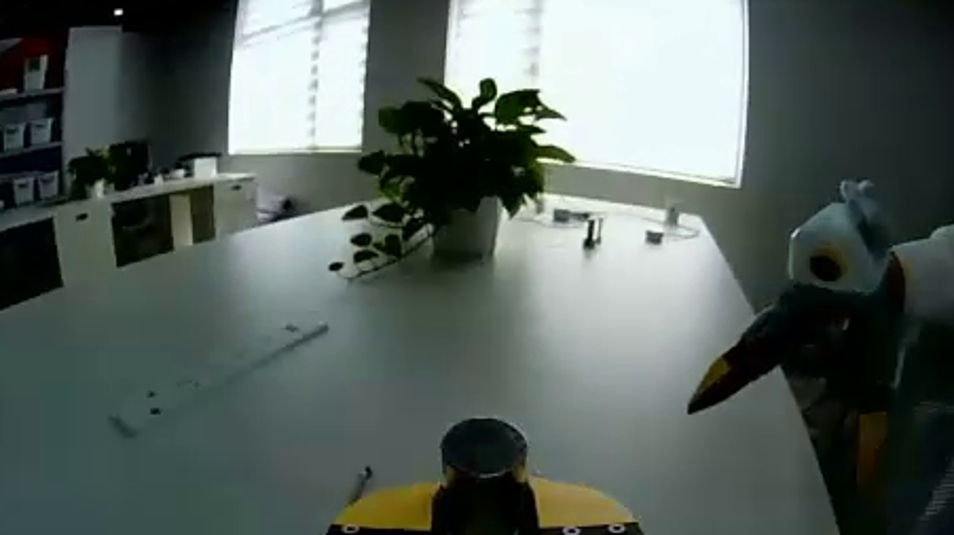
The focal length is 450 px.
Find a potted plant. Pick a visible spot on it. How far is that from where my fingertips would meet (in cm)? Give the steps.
Where the fingertips would meet: pixel (485, 498), depth: about 11.6 cm
Potted plant: pixel (468, 161), depth: about 80.6 cm
Ahead = object depth - fingertip depth = 80.6 - 11.6 = 69.0 cm
Right of the fingertips: about -1.1 cm
Down from the fingertips: about -29.4 cm
Straight-line distance = sqrt(ahead^2 + right^2 + down^2) = sqrt(69.0^2 + (-1.1)^2 + (-29.4)^2) = 75.0 cm
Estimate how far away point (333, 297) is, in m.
0.65
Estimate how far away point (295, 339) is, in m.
0.51
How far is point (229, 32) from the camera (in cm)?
327.5
